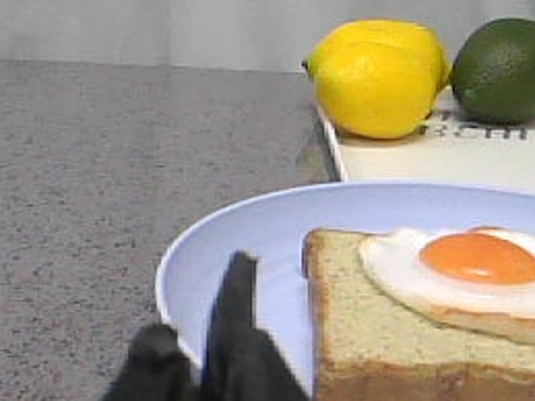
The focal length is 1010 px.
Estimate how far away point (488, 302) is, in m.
0.324
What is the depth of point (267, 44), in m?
0.787
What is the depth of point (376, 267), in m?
0.351
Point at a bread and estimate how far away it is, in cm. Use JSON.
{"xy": [389, 364], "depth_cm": 29.9}
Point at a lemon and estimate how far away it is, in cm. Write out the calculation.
Position in the image: (374, 89)
Endpoints: (315, 89), (436, 89)
Apparent size = 436 - 315 = 121 px
True size ≈ 7.2 cm
Depth = focal length × true size / apparent size = 1010 × 7.2 / 121 = 60.1 cm
